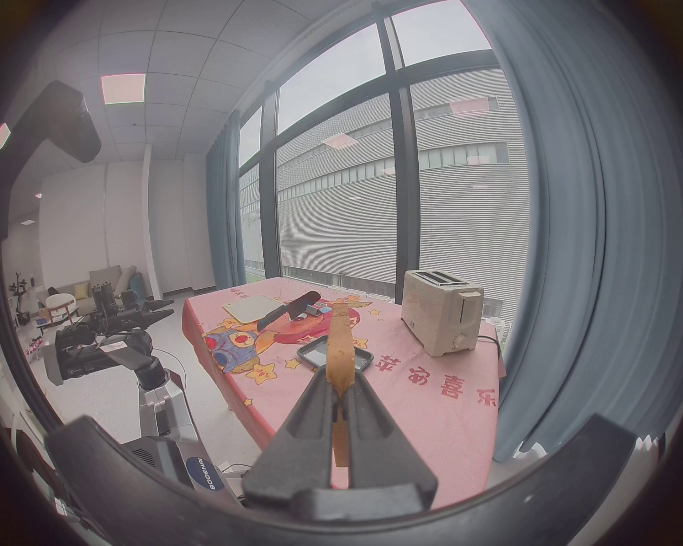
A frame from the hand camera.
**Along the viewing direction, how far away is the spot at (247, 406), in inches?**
10.5

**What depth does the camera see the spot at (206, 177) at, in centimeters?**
300.9

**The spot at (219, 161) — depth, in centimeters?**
224.4

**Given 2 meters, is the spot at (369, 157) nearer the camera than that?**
yep

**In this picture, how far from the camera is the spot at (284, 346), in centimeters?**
45.8

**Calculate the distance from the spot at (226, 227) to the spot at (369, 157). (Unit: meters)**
2.063

